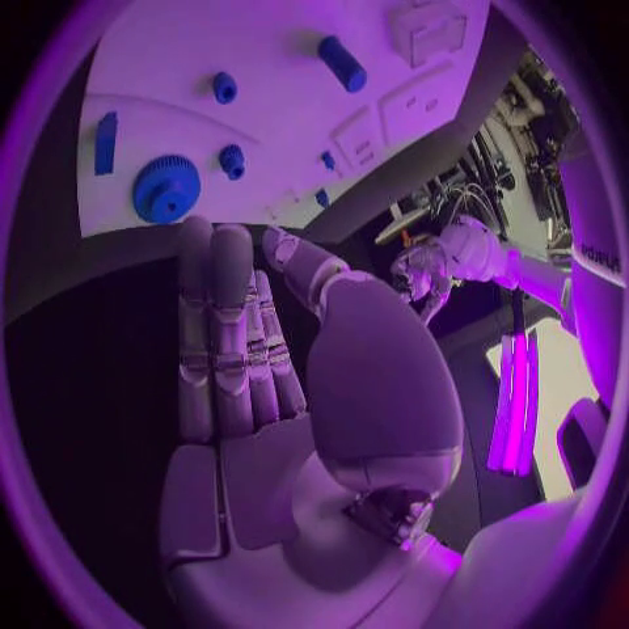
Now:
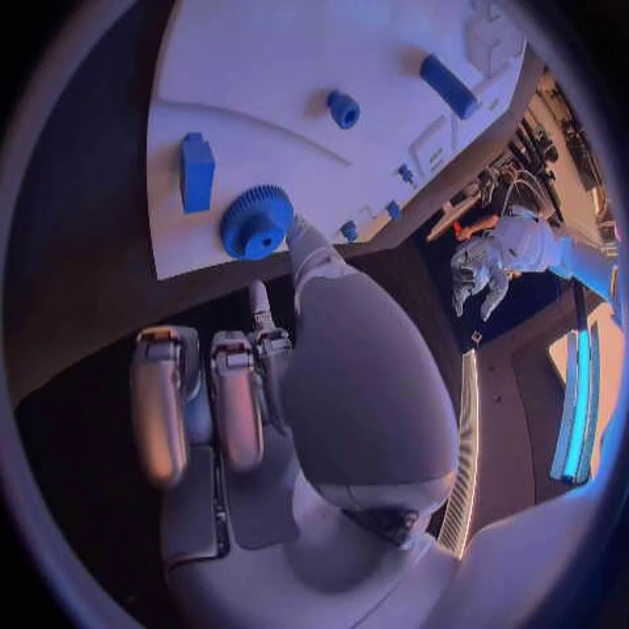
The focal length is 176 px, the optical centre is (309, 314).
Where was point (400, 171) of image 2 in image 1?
[322, 157]
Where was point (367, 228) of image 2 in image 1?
[296, 213]
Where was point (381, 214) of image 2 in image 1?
[308, 200]
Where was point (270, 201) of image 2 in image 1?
[176, 169]
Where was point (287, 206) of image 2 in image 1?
[193, 176]
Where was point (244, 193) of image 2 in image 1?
[152, 161]
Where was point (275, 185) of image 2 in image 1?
[180, 156]
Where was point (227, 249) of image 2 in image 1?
[139, 212]
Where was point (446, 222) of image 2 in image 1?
[394, 228]
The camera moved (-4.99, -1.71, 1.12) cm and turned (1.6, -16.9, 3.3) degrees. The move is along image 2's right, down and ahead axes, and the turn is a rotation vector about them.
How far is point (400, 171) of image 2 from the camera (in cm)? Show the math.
In image 1: (322, 157)
Lens distortion: too large to triangulate
Depth by eye ~ 17.6 cm
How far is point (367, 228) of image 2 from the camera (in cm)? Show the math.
In image 1: (296, 213)
Lens distortion: too large to triangulate
Depth by eye ~ 30.2 cm
